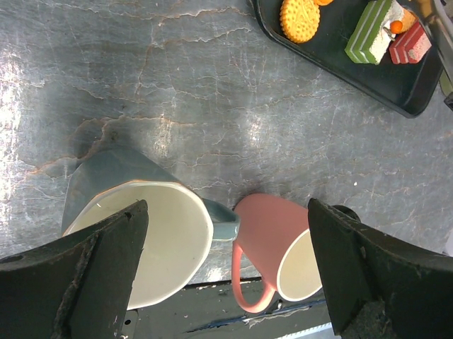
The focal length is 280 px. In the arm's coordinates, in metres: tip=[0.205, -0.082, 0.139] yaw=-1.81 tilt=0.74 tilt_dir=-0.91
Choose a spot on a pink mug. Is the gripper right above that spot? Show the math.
Pink mug: at (274, 239)
Spot straight below the gripper: (158, 153)
Offset right in the picture ≈ 0.076 m
Offset up in the picture ≈ -0.072 m
Picture right, in the arm's axes = (cos(yaw), sin(yaw)) = (cos(-1.81), sin(-1.81)) = (-0.237, -0.972)
Picture up, in the arm's axes = (-sin(yaw), cos(yaw)) = (0.972, -0.237)
Move = offset right × picture right + offset up × picture up = 0.076 × (-0.237, -0.972) + (-0.072) × (0.972, -0.237) = (-0.088, -0.057) m
Goal = tip + move = (0.205, -0.082) + (-0.088, -0.057) = (0.117, -0.139) m
Distance to move = √((-0.088)² + (-0.057)²) = 0.105 m
Lined up (within 0.02 m)? 0.105 ≥ 0.02, so no
